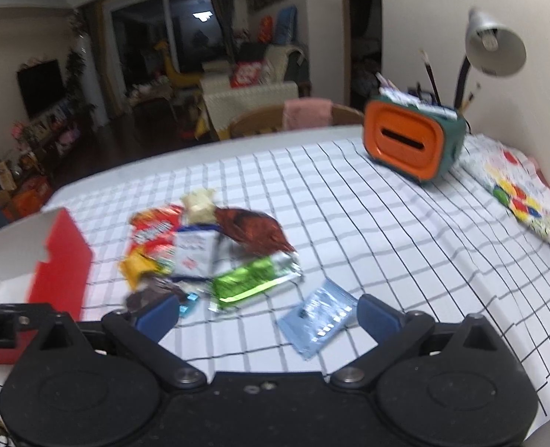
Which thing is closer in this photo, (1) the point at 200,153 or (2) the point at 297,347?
(2) the point at 297,347

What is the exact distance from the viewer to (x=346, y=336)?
0.28 metres

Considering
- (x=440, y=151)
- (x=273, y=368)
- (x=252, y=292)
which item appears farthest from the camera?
(x=440, y=151)

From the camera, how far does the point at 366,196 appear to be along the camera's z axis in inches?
18.86

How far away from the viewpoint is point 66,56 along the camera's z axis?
9.188 ft

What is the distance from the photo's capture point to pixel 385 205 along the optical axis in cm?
45.5

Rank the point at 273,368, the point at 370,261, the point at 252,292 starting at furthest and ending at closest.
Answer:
the point at 370,261 > the point at 252,292 > the point at 273,368

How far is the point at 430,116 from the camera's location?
40.7 cm

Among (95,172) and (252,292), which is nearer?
(252,292)

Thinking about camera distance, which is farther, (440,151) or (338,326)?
(440,151)

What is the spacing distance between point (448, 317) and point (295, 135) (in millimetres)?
573

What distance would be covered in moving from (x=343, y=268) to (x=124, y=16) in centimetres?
531.7

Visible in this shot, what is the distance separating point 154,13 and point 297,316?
17.084 ft

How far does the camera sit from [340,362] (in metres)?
0.26

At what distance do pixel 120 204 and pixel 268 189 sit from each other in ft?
1.04

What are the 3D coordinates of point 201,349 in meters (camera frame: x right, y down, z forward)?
(-0.082, 0.141, 0.281)

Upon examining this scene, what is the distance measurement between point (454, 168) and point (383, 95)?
242 mm

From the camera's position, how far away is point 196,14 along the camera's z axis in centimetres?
355.7

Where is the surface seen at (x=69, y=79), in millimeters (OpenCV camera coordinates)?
(-3227, -2313, 3017)

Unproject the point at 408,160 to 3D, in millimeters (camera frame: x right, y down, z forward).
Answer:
(264, -126, 494)

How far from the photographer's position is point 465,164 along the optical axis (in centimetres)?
54.0

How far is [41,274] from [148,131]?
3.32m

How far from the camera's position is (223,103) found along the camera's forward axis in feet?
6.22
